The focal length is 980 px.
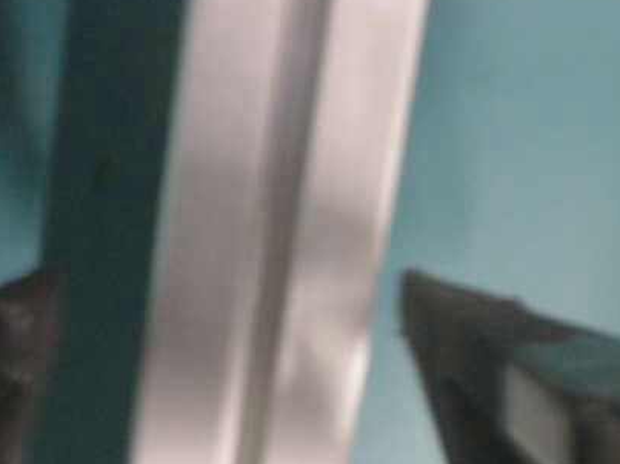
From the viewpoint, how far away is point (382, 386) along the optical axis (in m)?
0.182

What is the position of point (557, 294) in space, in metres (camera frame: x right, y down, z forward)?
(0.045, 0.011, 0.183)

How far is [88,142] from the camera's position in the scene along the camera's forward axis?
167 millimetres

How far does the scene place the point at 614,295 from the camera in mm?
184

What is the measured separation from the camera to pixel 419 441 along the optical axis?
0.185 meters

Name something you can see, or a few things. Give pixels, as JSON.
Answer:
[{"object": "rail", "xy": [268, 266]}]

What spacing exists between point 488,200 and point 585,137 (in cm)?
2.1

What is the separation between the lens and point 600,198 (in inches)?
7.13

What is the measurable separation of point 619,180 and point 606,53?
0.023 m

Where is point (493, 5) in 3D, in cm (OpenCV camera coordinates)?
(3.2, -4.0, 17.4)

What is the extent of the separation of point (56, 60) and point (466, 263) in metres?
0.081

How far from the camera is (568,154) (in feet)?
0.589

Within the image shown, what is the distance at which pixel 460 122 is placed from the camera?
176mm

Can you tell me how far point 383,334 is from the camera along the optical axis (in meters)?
0.181
